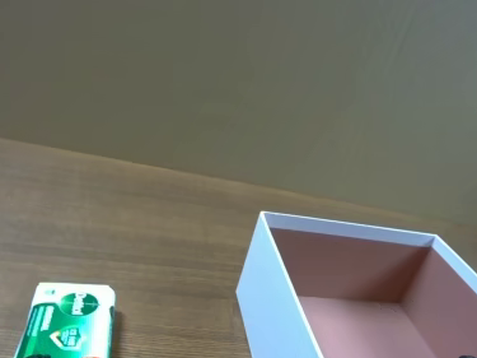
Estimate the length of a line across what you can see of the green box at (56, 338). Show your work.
Real size ~ 5.4 cm
Endpoints: (24, 335), (109, 344)
Apparent size = sqrt((109 - 24)**2 + (344 - 335)**2) = 85 px
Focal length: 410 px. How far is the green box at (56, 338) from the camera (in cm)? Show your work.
Distance from the camera = focal length * real size / apparent size = 410 * 5.4 / 85 = 26.0 cm
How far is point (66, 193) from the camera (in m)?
0.48
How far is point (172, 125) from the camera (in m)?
0.58
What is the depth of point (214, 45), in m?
0.53
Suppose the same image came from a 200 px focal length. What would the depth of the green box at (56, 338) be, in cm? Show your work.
Distance from the camera = focal length * real size / apparent size = 200 * 5.4 / 85 = 12.7 cm
